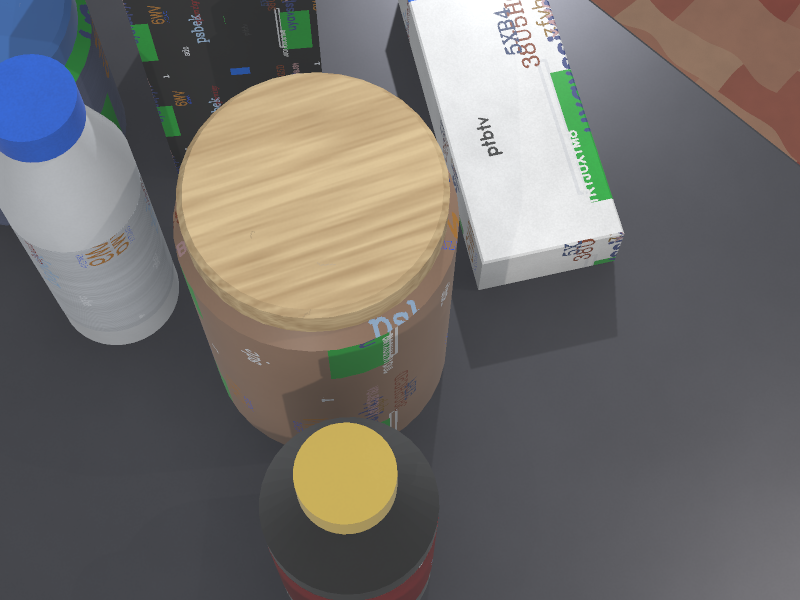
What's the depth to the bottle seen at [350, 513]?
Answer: 38.4 centimetres
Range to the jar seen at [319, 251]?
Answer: 39.7 centimetres
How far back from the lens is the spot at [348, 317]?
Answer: 39.5 centimetres
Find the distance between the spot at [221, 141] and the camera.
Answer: 41.0 centimetres
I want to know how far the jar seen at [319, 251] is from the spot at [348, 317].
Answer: 2.1 centimetres
